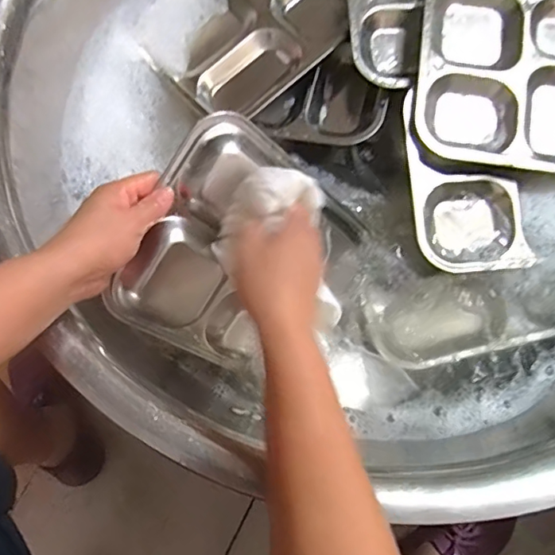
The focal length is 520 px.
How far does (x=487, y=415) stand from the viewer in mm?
492

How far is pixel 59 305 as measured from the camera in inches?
14.23

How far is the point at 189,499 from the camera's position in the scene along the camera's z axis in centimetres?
71.4

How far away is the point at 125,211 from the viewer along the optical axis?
0.394 metres

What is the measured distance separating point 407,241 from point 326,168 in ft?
0.407

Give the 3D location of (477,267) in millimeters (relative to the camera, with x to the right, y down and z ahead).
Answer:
(202, -7, 545)

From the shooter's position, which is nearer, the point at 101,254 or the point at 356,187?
the point at 101,254

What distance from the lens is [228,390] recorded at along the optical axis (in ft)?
1.707

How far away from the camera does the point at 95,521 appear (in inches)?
27.08

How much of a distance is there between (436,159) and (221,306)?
273 millimetres

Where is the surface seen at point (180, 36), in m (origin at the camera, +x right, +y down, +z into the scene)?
(-0.115, -0.275, 0.621)

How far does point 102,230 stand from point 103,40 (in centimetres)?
33.6

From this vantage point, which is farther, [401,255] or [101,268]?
[401,255]

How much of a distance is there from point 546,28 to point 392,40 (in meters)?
0.161

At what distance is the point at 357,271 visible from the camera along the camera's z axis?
21.48 inches

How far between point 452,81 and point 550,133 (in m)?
0.123

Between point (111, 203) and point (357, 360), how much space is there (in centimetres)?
28.9

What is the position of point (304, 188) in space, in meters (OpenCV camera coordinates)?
(0.021, -0.071, 0.437)

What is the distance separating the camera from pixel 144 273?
447 millimetres

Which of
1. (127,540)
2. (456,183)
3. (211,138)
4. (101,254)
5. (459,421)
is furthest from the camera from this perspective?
(127,540)

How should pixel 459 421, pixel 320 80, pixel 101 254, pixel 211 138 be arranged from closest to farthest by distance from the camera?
pixel 101 254, pixel 211 138, pixel 459 421, pixel 320 80

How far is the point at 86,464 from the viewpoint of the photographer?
0.664 m

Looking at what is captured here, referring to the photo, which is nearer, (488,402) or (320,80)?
(488,402)
